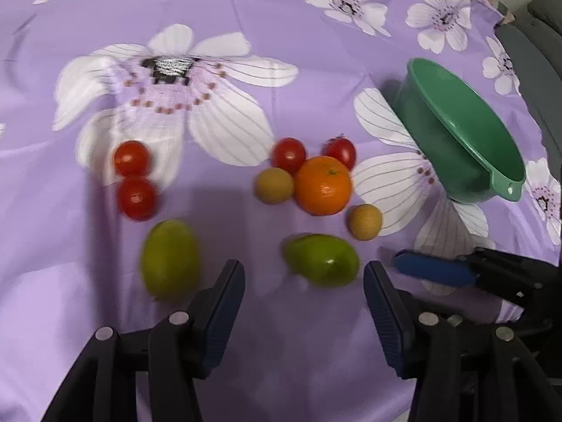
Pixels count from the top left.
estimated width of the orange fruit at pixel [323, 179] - 4 cm
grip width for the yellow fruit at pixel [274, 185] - 3 cm
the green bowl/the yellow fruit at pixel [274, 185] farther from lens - the green bowl
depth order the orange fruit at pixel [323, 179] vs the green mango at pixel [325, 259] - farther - the orange fruit
